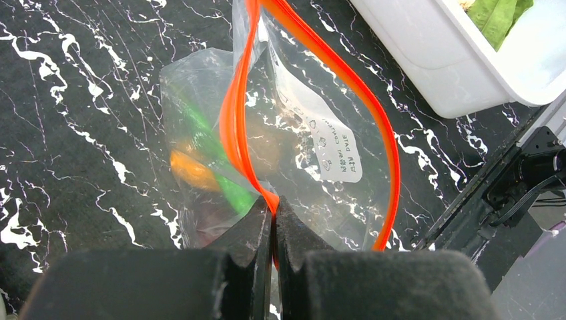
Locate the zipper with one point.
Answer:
(235,120)

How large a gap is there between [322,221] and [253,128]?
0.16 m

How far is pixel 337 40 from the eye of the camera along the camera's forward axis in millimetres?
452

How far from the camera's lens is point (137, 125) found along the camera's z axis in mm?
364

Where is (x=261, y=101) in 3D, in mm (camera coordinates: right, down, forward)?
(-22, -86, 402)

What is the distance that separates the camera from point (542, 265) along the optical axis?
1.500 ft

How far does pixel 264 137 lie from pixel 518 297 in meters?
0.46

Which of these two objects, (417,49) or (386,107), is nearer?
(417,49)

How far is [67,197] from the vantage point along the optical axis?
1.090 ft

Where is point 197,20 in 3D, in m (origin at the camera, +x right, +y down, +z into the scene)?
(-0.115, -0.203, 0.408)

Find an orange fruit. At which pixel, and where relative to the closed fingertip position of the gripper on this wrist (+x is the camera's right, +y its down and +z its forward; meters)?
(189, 170), offset (-0.107, -0.009, 0.208)

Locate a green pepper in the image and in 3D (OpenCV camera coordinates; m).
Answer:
(233, 190), at (-0.052, 0.033, 0.341)

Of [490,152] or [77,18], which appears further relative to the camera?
[490,152]

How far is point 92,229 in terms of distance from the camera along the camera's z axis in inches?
13.05

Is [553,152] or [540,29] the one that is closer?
[553,152]

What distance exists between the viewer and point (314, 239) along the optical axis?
84 mm

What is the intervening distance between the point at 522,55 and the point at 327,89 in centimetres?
38.1

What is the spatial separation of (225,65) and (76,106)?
193mm

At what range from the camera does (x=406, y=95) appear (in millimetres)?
461

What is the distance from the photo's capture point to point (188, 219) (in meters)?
0.35
